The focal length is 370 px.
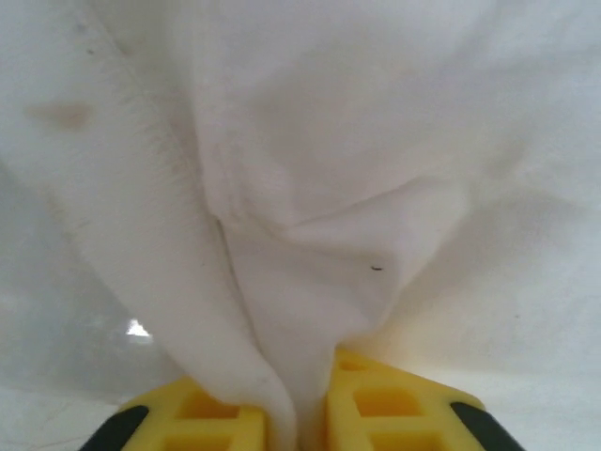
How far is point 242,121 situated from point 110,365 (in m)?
0.07

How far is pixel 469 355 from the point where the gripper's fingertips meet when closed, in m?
0.05

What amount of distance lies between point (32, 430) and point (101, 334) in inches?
1.24

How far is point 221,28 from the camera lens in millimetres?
70

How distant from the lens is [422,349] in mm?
96

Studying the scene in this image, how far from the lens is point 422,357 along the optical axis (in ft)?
0.32

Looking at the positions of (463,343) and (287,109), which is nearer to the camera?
(287,109)

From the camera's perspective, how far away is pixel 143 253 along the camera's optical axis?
7.1cm

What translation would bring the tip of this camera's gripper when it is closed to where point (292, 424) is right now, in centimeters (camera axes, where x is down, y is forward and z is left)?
(0.2, -2.4, 0.1)

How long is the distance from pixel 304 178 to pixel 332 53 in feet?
0.09

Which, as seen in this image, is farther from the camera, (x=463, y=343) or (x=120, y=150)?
(x=463, y=343)

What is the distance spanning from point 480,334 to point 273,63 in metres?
0.09

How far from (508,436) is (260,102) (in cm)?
7.2

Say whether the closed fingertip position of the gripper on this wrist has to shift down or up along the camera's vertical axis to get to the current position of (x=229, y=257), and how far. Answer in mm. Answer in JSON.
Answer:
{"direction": "up", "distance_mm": 28}

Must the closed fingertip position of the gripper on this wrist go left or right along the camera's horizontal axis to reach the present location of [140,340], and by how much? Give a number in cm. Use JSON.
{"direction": "left", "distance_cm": 3.8}

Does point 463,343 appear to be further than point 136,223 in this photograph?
Yes

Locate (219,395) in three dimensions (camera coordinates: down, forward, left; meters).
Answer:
(0.032, 0.071, 0.015)

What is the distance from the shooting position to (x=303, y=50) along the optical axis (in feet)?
0.24

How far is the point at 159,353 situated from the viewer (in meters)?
0.09

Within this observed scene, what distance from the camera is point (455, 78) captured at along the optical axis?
80 millimetres

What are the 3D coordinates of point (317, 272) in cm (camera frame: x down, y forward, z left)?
(1.1, 8.4, -0.5)

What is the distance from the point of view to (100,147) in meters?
0.07

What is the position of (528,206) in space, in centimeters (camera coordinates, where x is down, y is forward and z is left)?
(-0.5, 9.0, -5.7)

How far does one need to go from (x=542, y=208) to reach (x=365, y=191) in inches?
1.83

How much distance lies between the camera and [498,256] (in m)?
0.09
